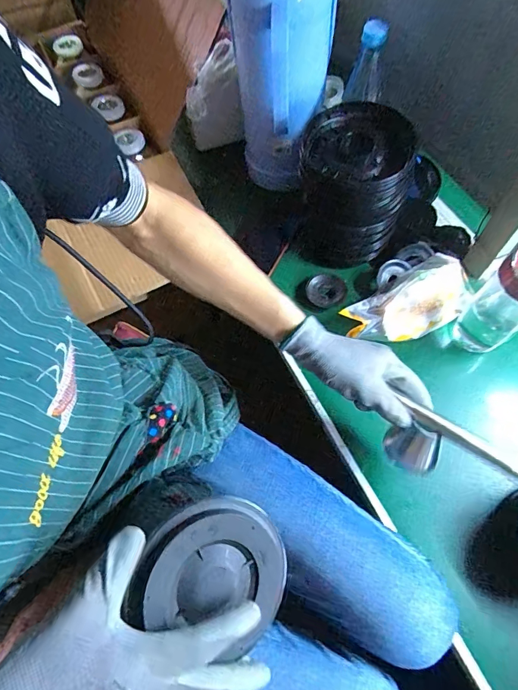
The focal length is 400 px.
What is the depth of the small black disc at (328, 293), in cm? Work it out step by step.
Opposite edges: (304, 289), (347, 289)
Real size ≈ 6.6 cm
Size in pixels = 347 - 304 = 43 px
Distance = focal length · real size / size in pixels = 400 · 6.6 / 43 = 61.4 cm
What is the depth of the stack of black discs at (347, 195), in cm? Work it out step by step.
Opposite edges: (355, 101), (355, 266)
Real size ≈ 24.5 cm
Size in pixels = 266 - 101 = 165 px
Distance = focal length · real size / size in pixels = 400 · 24.5 / 165 = 59.4 cm
